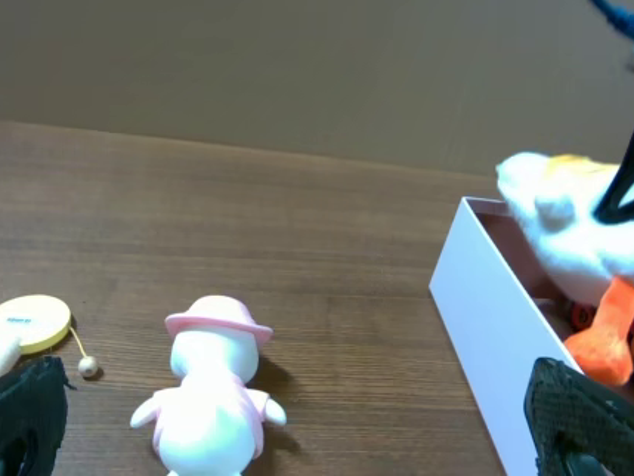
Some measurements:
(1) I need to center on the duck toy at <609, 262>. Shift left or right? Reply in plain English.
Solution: The duck toy at <609, 262>? right.
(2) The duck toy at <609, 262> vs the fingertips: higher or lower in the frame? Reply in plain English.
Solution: The duck toy at <609, 262> is higher in the frame.
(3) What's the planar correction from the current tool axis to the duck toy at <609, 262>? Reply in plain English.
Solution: Shift 171 mm to the right and 68 mm down.
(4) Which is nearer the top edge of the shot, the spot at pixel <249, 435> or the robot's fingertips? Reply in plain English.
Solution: The robot's fingertips are nearer the top of the shot than the spot at pixel <249, 435>.
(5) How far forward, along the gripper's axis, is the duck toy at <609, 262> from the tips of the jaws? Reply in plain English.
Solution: About 153 mm, forward only.
